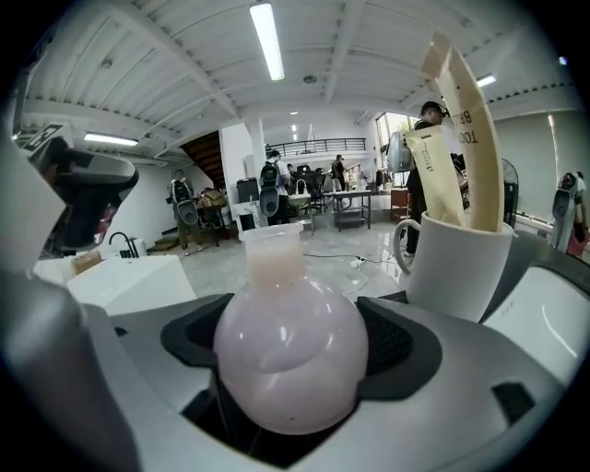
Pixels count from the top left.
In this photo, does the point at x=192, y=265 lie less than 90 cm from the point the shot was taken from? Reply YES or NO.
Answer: NO.
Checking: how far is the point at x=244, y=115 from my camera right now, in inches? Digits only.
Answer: 94.9
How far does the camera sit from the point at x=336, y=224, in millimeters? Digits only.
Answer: 3015
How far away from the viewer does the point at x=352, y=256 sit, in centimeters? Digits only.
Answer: 172.7
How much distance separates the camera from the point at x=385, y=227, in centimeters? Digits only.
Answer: 259.5
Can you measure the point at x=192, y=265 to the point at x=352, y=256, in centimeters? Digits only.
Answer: 256.7
